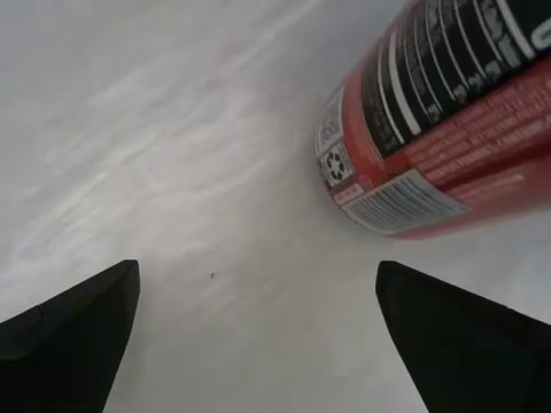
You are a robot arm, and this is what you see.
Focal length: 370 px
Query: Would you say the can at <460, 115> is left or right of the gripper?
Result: right
